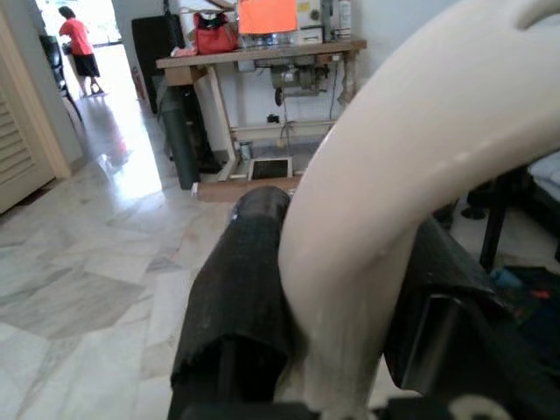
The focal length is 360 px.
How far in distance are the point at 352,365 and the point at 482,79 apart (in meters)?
0.056

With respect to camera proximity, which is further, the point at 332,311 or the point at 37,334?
the point at 37,334

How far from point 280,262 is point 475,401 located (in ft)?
0.152

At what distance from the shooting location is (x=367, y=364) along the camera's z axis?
2.77 inches

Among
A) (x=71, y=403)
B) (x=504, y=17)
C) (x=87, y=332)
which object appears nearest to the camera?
(x=504, y=17)

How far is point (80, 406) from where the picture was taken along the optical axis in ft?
3.039

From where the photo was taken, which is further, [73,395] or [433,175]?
[73,395]

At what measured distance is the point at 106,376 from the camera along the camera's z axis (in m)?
0.998

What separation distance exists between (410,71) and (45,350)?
1376 millimetres

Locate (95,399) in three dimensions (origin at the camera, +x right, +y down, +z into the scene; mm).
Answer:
(-499, 522, 940)

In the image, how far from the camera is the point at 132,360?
40.90 inches

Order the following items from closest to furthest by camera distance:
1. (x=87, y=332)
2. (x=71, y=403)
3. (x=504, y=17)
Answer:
(x=504, y=17) < (x=71, y=403) < (x=87, y=332)

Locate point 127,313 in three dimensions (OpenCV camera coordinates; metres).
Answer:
(-0.534, 0.376, 1.211)

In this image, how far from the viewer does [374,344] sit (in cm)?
6.8

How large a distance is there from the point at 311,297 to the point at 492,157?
0.039 metres

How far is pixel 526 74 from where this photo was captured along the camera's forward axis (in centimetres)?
5.4

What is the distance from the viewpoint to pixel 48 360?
106.6 centimetres

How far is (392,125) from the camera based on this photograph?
0.207 feet

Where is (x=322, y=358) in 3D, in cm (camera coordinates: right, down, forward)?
(0.8, 2.9, 6.6)

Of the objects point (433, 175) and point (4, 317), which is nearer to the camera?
point (433, 175)

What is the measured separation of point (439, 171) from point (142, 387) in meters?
1.107

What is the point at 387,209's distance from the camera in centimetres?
6.6
